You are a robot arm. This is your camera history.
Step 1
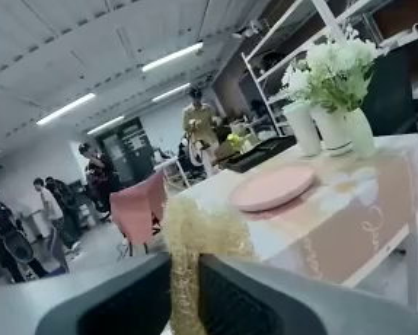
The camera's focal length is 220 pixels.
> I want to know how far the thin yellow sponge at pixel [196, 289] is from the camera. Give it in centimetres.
approximately 11 cm
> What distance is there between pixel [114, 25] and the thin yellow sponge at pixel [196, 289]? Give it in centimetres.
approximately 301 cm
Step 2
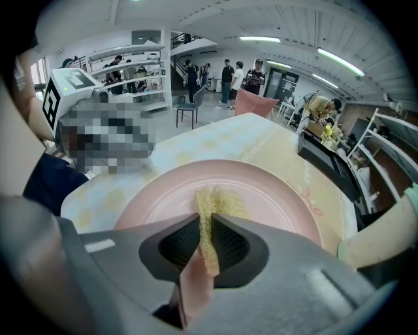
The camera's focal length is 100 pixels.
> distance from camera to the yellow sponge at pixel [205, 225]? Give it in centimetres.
approximately 10 cm
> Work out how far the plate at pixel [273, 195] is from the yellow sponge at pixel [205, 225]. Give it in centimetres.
approximately 11 cm
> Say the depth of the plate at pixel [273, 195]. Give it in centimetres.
approximately 14 cm
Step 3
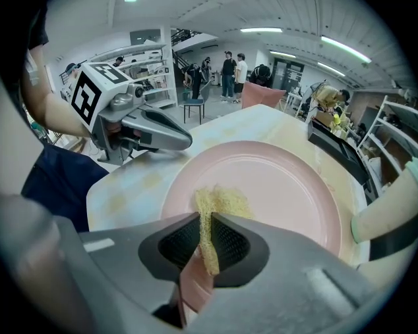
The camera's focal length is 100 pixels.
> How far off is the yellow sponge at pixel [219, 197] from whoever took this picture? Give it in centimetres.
approximately 12 cm
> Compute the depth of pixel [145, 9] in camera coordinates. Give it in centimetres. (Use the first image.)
approximately 226 cm
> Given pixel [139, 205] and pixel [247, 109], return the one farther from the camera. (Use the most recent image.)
pixel [247, 109]
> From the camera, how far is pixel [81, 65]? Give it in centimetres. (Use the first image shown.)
approximately 294 cm
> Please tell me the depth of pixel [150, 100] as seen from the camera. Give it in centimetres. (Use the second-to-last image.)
approximately 278 cm
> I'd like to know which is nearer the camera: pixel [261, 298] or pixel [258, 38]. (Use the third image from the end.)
pixel [261, 298]
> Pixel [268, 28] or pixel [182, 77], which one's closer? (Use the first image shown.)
pixel [268, 28]
